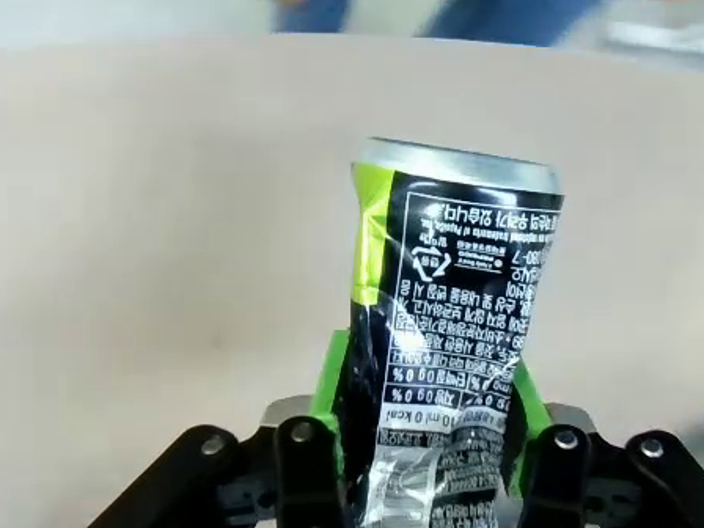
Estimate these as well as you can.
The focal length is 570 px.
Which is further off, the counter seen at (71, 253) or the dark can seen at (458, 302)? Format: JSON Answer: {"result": "counter"}
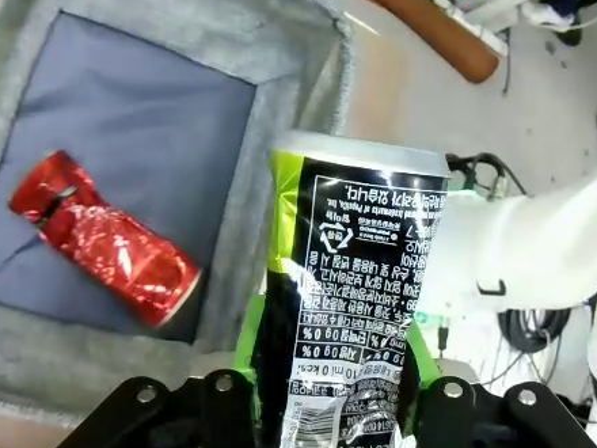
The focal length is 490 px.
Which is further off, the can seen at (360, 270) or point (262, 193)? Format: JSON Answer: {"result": "point (262, 193)"}
